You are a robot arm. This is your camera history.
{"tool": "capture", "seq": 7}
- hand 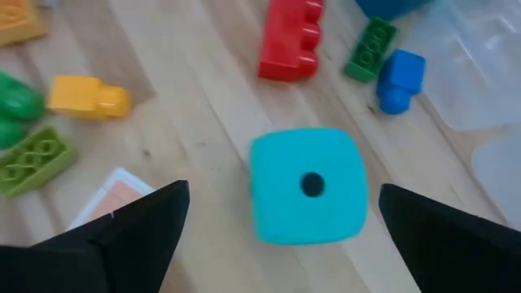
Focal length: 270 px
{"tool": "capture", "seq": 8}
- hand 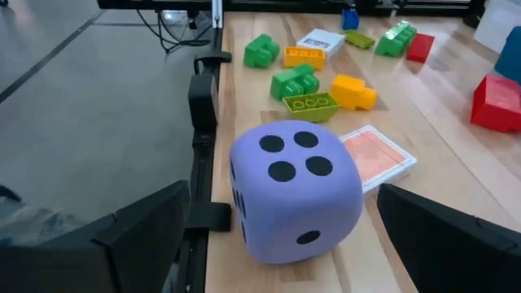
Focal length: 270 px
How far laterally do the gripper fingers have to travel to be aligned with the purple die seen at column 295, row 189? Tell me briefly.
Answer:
Close to 0.9 centimeters right.
